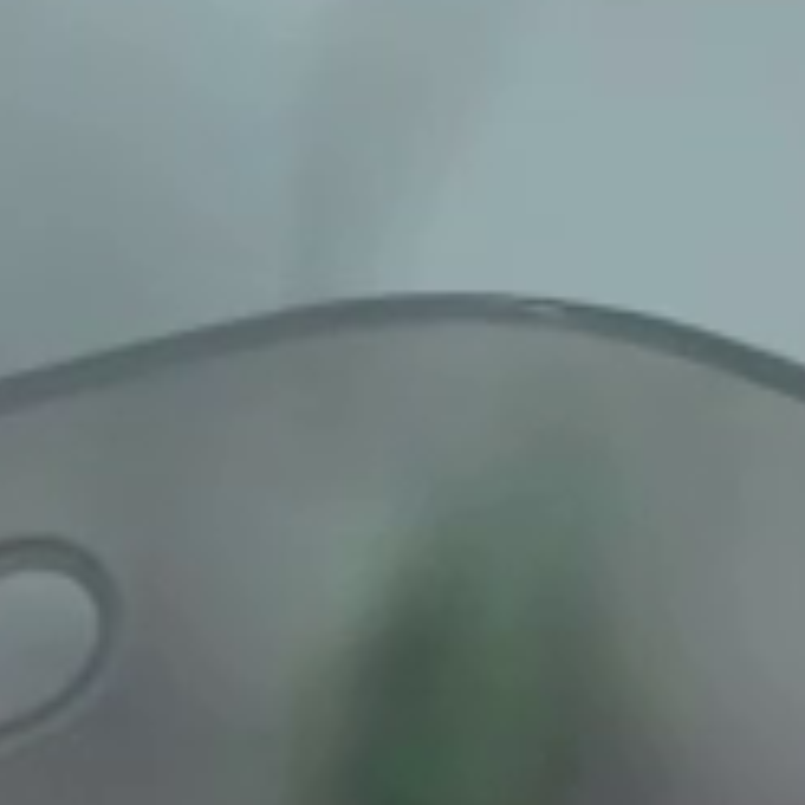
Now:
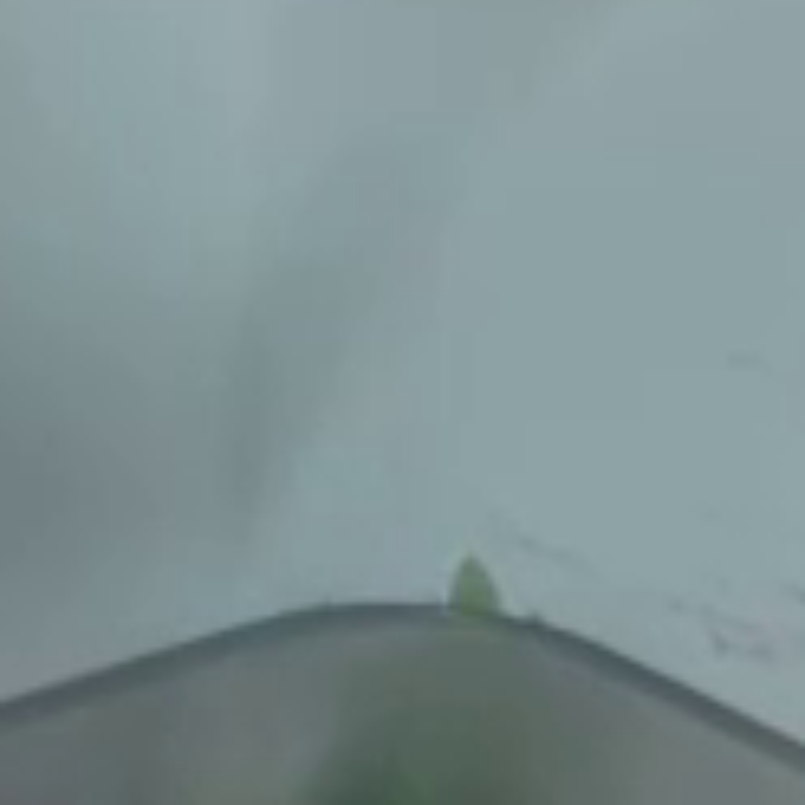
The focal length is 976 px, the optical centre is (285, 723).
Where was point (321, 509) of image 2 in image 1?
hidden
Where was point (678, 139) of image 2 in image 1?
out of view
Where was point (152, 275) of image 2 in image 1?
[211, 65]
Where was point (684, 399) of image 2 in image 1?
[797, 163]
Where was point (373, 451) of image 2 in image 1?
[453, 243]
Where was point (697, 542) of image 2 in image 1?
out of view
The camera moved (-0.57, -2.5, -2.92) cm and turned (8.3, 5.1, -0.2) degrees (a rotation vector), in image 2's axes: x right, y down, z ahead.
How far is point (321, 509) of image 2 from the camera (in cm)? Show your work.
Same point in image 1: hidden, so can't triangulate
Estimated depth: about 61.6 cm
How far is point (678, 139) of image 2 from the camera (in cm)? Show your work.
Same point in image 1: out of view, so can't triangulate
Estimated depth: about 35.2 cm
